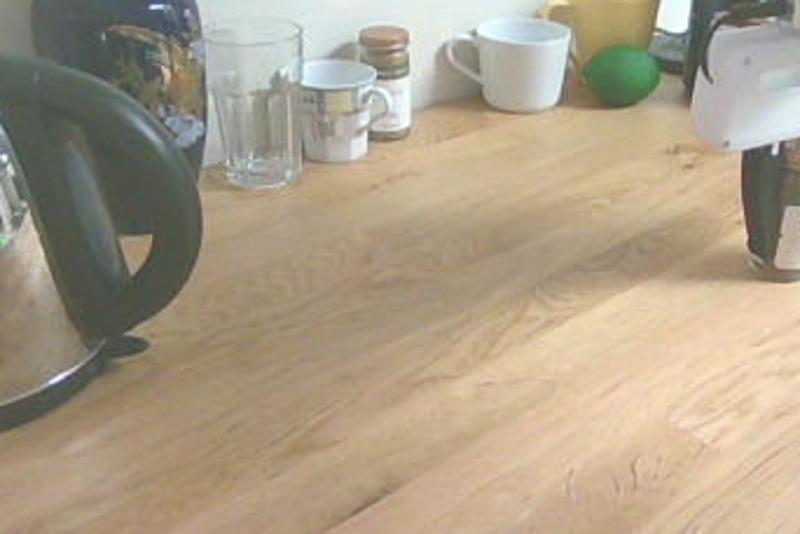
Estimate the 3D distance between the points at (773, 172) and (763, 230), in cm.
4.7
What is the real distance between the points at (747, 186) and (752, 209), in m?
0.019
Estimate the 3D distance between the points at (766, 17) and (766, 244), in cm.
17.2
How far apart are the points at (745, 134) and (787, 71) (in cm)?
5.2
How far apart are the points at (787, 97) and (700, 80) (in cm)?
6.2
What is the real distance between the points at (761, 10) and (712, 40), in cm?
4.1
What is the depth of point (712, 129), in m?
0.607
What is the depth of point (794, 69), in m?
0.619
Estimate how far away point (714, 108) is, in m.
0.603
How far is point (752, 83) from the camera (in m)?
0.601
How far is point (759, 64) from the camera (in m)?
0.598
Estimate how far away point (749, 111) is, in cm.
60.9
